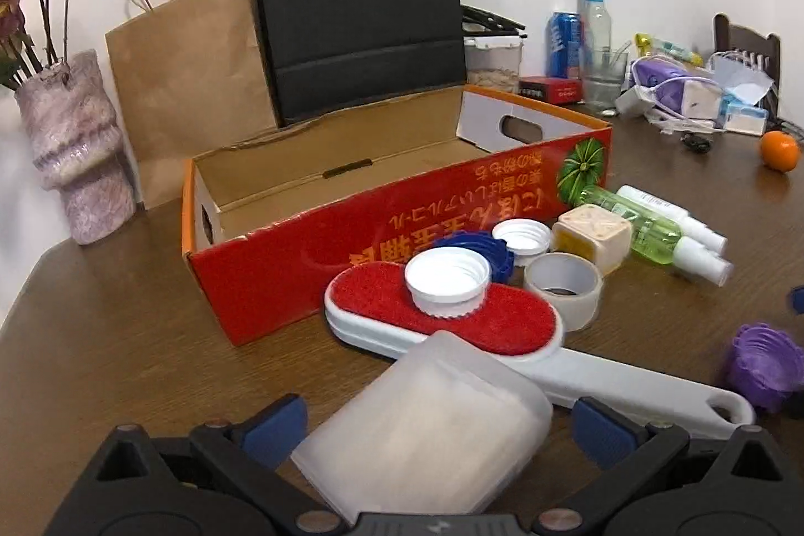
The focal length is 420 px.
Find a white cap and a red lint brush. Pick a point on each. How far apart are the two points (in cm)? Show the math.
White cap: pixel (446, 280), depth ≈ 19.2 cm
Red lint brush: pixel (498, 317), depth ≈ 19.5 cm
Offset in the image plane ≈ 3.0 cm
Depth offset = 19.5 − 19.2 = 0.3 cm
Straight-line distance = √(offset in the image plane² + depth offset²) = √(3.0² + 0.3²) = 3.0 cm
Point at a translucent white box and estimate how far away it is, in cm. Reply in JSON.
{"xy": [427, 450], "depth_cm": 13.3}
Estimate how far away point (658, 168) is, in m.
0.407
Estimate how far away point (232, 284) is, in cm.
19.9
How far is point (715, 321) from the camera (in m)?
0.218
